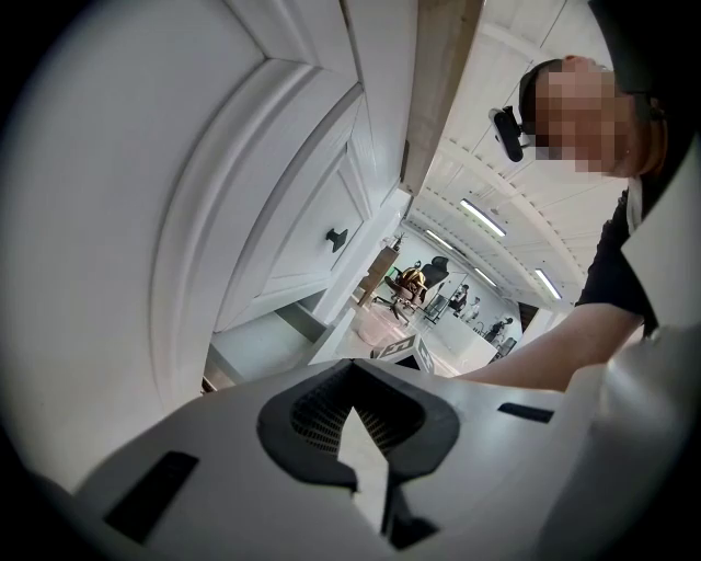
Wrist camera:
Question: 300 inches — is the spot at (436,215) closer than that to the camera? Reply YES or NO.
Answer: YES

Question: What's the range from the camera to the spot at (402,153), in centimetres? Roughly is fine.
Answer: 25 centimetres

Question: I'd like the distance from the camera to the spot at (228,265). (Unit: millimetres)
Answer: 93 millimetres

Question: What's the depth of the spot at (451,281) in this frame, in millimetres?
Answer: 4852 millimetres

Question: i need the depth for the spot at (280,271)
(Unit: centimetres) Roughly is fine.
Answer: 16 centimetres

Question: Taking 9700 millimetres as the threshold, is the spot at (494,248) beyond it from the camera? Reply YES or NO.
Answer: NO

